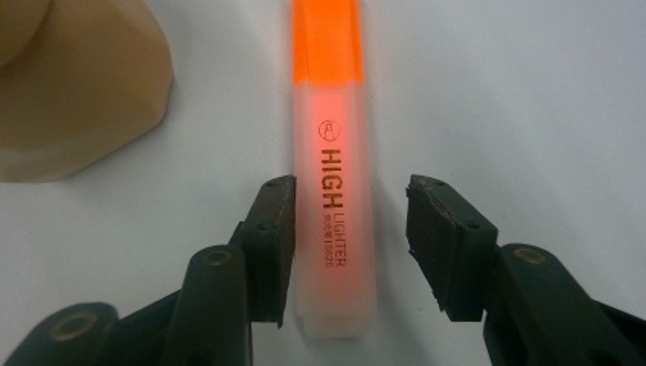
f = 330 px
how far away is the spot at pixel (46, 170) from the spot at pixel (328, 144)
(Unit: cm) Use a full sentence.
The 3D distance between the spot at pixel (328, 144) and the spot at pixel (46, 170) comes to 8.4 cm.
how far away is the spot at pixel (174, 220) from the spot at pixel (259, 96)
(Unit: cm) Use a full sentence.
The 3D distance between the spot at pixel (259, 96) and the spot at pixel (174, 220) comes to 5.3 cm.
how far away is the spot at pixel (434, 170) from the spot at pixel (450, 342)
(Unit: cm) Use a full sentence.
The 3D distance between the spot at pixel (450, 342) and the spot at pixel (434, 170) comes to 6.0 cm.
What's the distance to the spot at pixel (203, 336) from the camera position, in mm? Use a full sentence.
Looking through the camera, the spot at pixel (203, 336) is about 49 mm away.
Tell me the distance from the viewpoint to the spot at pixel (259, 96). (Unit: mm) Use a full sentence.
The range from the camera to the spot at pixel (259, 96) is 120 mm.
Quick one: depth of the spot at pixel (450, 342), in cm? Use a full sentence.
The spot at pixel (450, 342) lies at roughly 11.4 cm from the camera.
